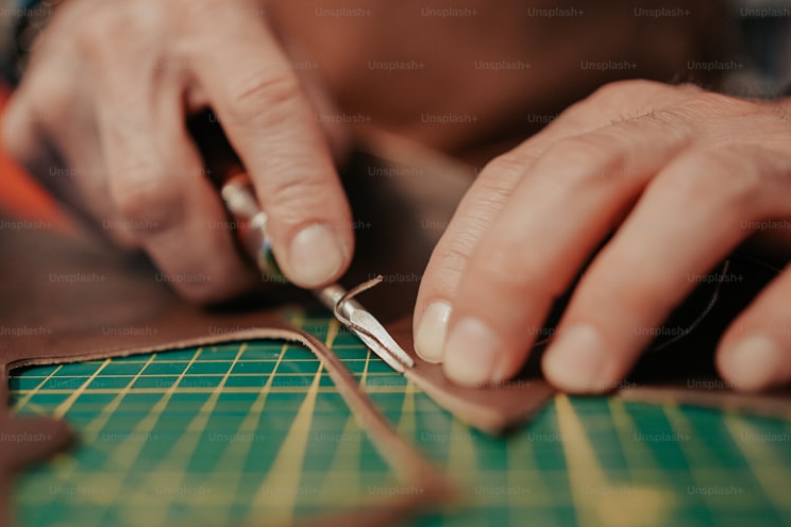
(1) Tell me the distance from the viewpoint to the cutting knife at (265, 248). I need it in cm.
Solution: 25.2
